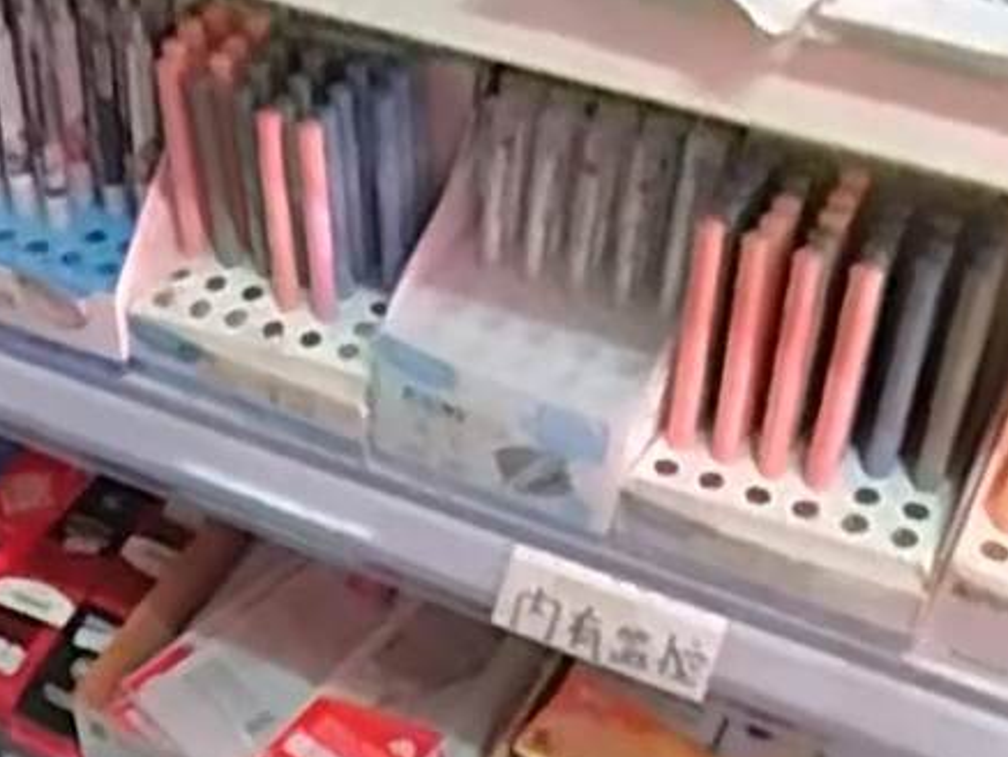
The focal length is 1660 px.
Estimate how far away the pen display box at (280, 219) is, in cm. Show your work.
Endpoints: (340, 32), (219, 390)
Real size ≈ 15.8 cm
Apparent size = √((340 - 219)² + (390 - 32)²) = 378 px
Depth = focal length × real size / apparent size = 1660 × 15.8 / 378 = 69.4 cm
